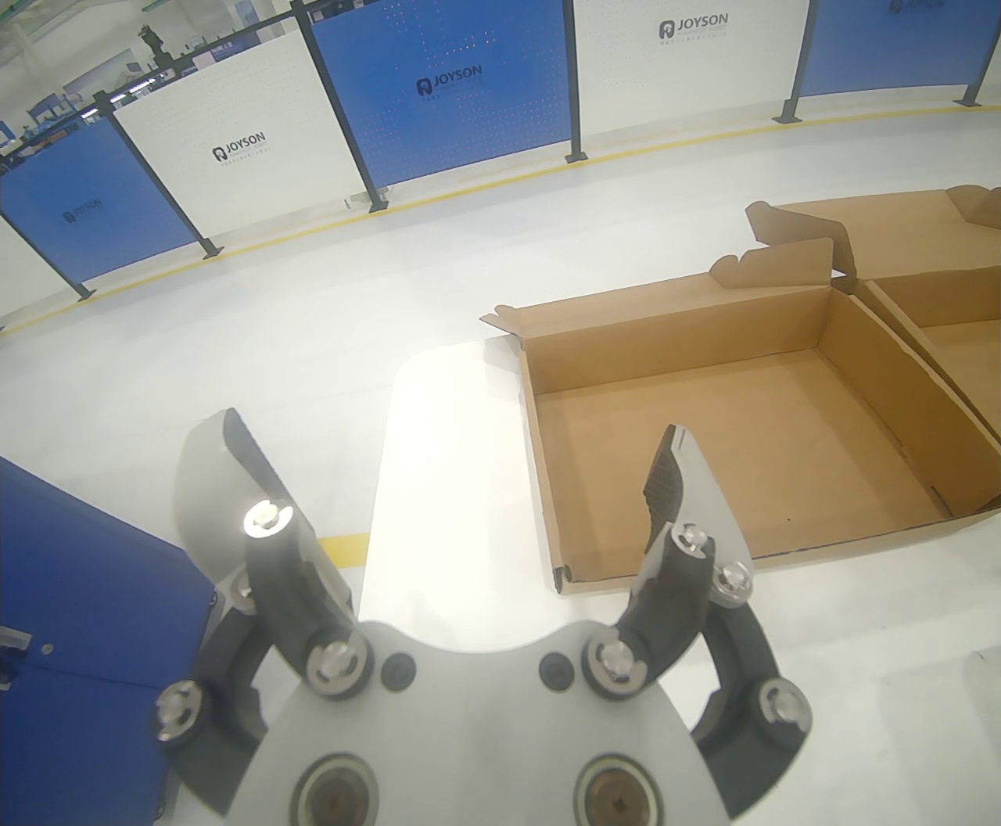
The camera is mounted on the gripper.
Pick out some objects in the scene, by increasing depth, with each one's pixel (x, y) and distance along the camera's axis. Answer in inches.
- open cardboard box: [816, 424], 12.8 in
- white partition panel: [640, 62], 87.6 in
- blue partition panel: [423, 87], 90.6 in
- white partition panel: [253, 135], 97.0 in

